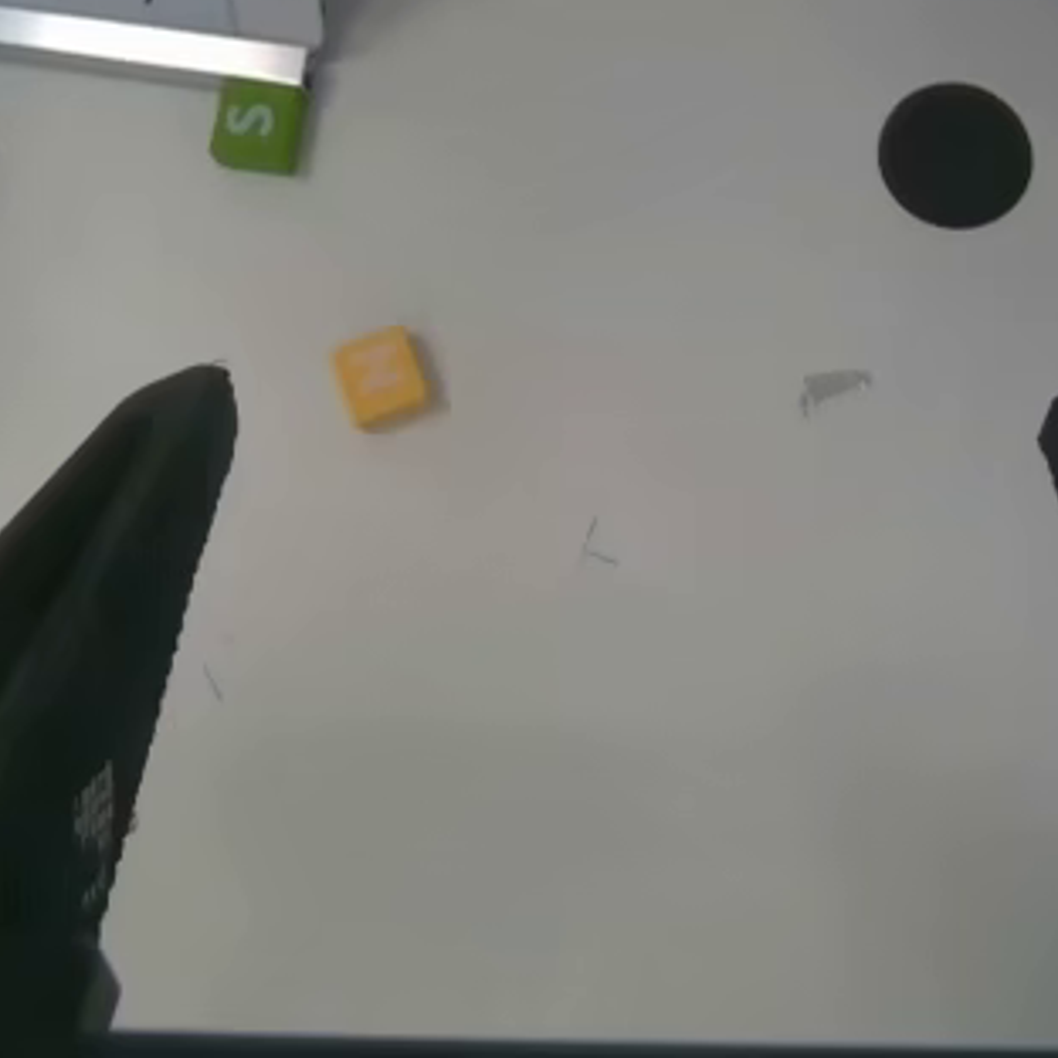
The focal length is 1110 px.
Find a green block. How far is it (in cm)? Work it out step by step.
Position in the image: (262, 106)
Edges: (252, 171), (265, 83)
Size in pixels = √((265 - 252)² + (171 - 83)²) = 89 px
Real size ≈ 3.3 cm
Depth = focal length · real size / size in pixels = 1110 · 3.3 / 89 = 41.2 cm
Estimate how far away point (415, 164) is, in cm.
42.7
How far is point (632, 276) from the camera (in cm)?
41.9
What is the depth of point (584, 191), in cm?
42.4
